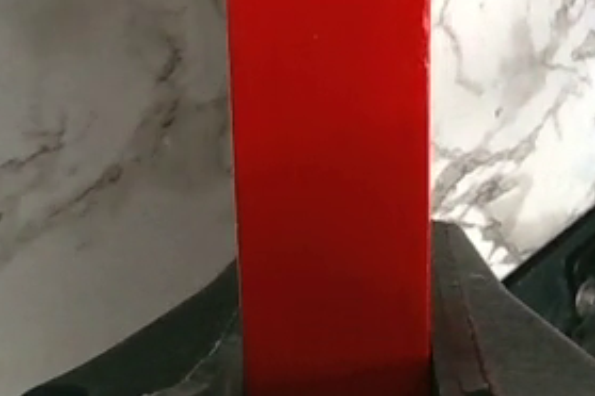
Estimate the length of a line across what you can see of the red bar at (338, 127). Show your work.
True span ~ 1.9 cm
Edge pixels: (233, 127), (427, 127)
Span in the image = 427 - 233 = 194 px
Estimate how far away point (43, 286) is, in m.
0.309
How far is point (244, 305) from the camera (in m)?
0.084
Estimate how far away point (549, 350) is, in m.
0.088
